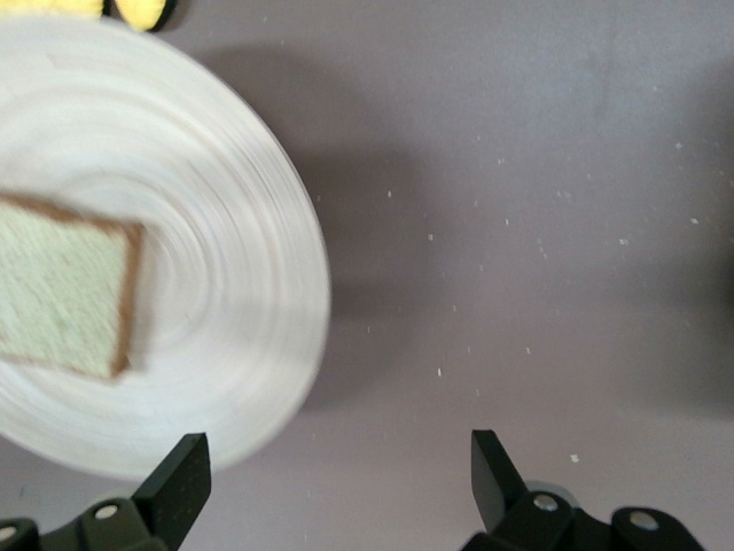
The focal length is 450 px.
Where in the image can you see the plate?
(229, 230)

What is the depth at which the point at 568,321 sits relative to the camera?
345mm

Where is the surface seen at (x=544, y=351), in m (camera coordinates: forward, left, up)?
(0.356, -0.140, -0.060)

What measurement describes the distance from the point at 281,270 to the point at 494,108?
0.623ft

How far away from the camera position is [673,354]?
342 millimetres

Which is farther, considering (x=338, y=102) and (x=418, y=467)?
(x=418, y=467)

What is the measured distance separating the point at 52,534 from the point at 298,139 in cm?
27.7

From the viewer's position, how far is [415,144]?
0.32m

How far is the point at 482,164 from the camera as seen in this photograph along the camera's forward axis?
31.6 centimetres

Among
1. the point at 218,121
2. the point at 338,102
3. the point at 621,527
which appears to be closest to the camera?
the point at 621,527

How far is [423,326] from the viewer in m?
0.36

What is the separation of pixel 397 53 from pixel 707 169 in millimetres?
224

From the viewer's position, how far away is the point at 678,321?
0.33 m

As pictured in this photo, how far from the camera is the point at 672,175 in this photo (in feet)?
0.99

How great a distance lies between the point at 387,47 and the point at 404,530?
1.411ft

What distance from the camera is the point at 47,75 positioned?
272 mm

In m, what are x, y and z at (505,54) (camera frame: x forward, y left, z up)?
(0.292, -0.090, 0.148)

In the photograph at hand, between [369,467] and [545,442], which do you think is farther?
[369,467]
